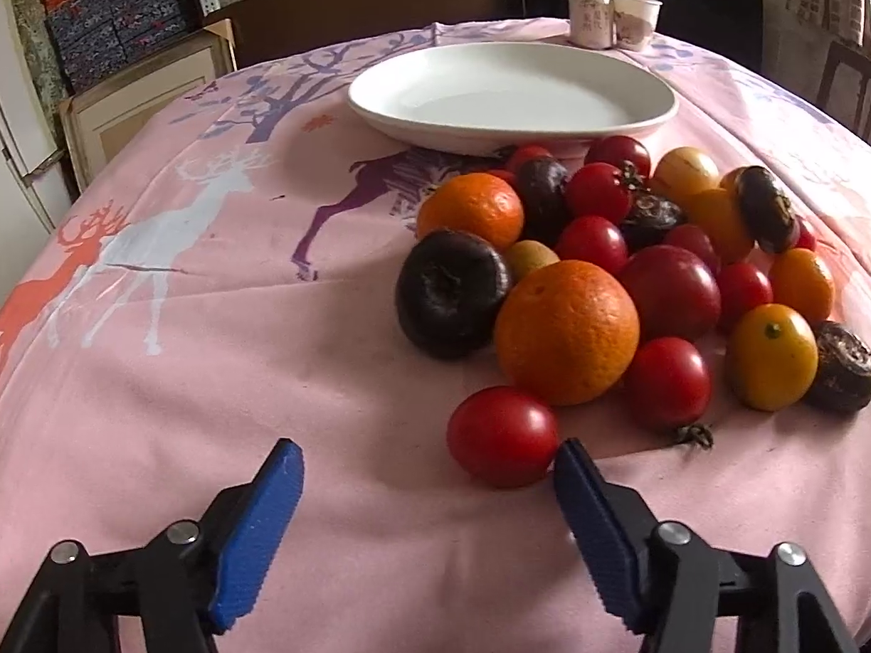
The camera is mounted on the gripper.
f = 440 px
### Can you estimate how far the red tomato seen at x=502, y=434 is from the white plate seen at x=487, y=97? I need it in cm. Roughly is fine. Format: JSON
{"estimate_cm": 32}

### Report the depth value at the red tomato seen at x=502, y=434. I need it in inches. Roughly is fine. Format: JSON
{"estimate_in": 4}

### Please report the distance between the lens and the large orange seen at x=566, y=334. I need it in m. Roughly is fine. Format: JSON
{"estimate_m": 0.12}

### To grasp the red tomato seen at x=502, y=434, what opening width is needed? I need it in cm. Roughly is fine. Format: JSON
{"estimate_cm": 3}

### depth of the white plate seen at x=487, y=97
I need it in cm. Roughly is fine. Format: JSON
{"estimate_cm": 33}

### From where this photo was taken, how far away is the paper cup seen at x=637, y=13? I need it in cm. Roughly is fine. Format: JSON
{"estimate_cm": 43}

